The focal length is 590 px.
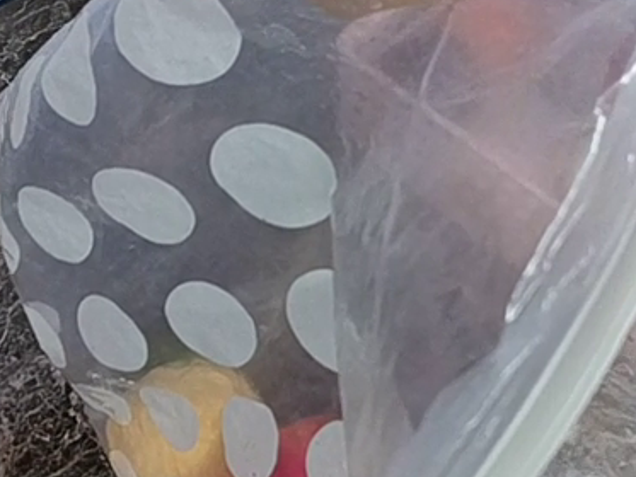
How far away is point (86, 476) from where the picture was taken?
10.90 inches

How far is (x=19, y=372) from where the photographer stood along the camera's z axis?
0.972ft

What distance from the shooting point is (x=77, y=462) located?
0.916 ft

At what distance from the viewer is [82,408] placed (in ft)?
0.96

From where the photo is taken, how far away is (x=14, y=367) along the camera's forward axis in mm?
297

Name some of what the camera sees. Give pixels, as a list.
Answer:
- zip-top bag (357, 179)
- zipper (612, 333)

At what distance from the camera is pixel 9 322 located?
1.013 feet
